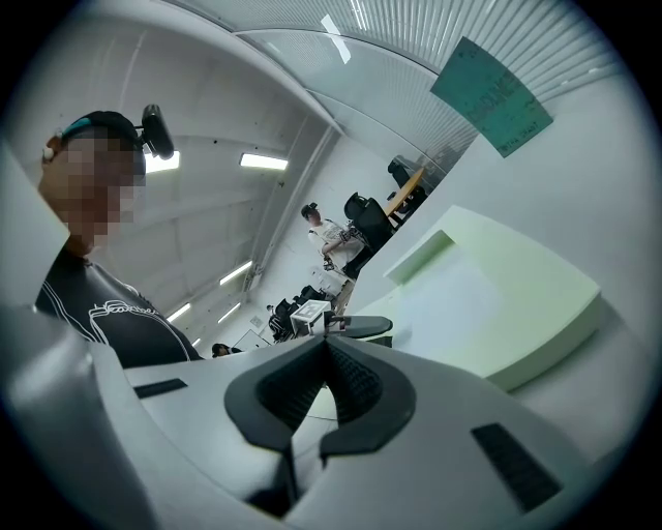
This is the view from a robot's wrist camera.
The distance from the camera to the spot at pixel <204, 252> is three hundred fifty-four centimetres.
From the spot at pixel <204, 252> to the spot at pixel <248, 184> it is two hundred fourteen centimetres.
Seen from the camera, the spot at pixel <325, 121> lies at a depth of three hundred one centimetres.
